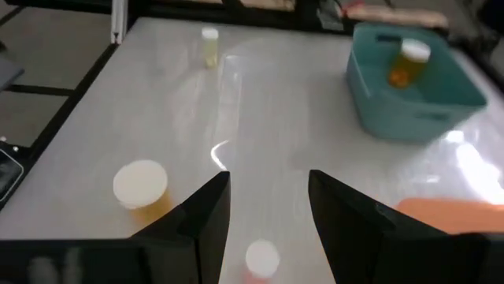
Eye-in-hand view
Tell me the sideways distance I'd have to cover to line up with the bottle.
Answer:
left: 0.1 in
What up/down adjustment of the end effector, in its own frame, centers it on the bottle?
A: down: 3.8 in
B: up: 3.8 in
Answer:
A
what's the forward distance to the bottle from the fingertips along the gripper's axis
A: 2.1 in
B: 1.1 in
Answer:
A
